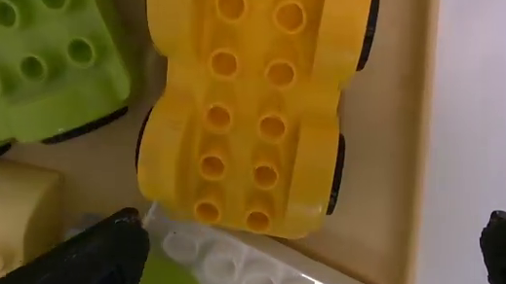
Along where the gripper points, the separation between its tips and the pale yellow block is 0.04m.
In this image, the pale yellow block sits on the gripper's left.
